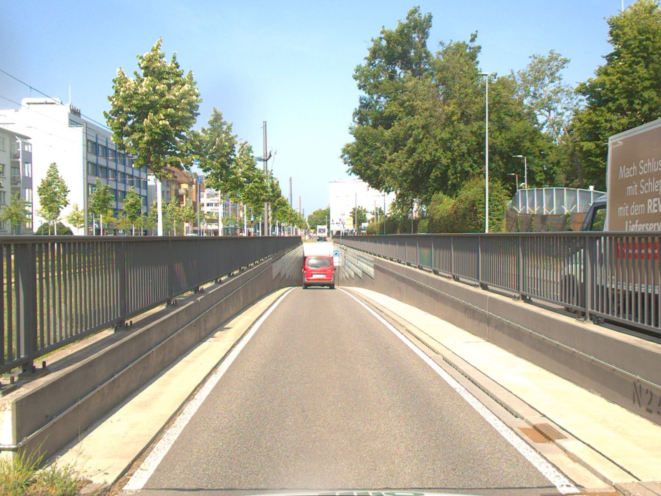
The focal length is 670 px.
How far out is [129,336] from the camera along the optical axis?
6842 millimetres

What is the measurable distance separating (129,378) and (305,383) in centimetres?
199

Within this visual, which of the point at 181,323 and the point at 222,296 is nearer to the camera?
the point at 181,323

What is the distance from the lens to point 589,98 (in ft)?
156

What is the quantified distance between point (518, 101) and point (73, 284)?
54.3 metres

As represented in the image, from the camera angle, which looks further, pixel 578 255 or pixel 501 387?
pixel 578 255

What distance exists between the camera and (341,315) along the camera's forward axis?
16.6 metres

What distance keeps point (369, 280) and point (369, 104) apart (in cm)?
4595

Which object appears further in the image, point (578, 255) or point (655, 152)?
point (655, 152)

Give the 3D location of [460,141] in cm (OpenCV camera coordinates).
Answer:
(1193, -929, 6103)

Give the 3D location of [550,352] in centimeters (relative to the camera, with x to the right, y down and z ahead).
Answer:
(279, 127, 845)

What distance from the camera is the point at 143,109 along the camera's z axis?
1517 cm

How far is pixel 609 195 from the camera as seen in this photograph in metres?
10.7

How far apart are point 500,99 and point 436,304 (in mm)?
43170

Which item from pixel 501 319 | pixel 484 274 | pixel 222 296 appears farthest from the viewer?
pixel 222 296

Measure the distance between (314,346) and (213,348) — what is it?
1662 millimetres

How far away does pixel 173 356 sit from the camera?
355 inches

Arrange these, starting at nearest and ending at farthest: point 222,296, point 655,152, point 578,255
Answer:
point 578,255 < point 655,152 < point 222,296

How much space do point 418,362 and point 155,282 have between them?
372 centimetres

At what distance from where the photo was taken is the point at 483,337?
11.5 metres

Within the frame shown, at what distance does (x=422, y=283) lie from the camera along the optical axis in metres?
18.0

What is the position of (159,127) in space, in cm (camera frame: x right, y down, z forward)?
(-389, -261, 1517)

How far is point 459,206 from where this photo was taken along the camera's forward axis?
4298cm
